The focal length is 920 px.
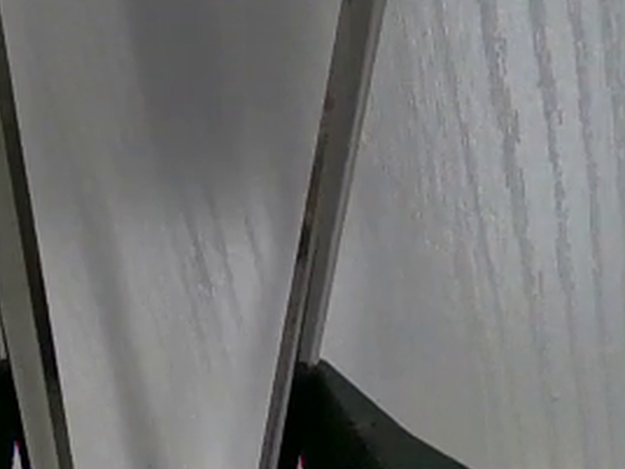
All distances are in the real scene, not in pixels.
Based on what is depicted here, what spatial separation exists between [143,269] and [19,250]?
0.02 metres

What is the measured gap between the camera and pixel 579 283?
0.589ft

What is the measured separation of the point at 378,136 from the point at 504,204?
1.04 inches

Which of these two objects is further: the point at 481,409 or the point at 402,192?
the point at 481,409

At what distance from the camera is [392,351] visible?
7.26 inches

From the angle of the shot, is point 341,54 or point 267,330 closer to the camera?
point 341,54

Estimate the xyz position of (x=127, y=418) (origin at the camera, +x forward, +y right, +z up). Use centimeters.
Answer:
(19.0, -3.9, -3.9)

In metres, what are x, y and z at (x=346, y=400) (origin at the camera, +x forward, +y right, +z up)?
(0.123, 0.004, -0.022)

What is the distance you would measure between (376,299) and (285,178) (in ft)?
0.10

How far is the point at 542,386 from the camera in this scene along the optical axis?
190 millimetres

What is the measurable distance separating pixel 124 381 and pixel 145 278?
0.03 meters

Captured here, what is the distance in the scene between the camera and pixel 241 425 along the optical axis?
7.58 inches

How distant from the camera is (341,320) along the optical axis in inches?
7.13

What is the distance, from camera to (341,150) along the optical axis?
0.17 m

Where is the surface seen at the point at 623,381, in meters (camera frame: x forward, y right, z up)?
(0.190, 0.061, -0.029)

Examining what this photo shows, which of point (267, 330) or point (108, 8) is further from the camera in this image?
point (267, 330)

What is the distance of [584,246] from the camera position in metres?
0.18

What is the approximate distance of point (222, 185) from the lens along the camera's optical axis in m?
0.17

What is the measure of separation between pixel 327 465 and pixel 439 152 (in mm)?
67

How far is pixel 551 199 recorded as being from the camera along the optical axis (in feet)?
0.56
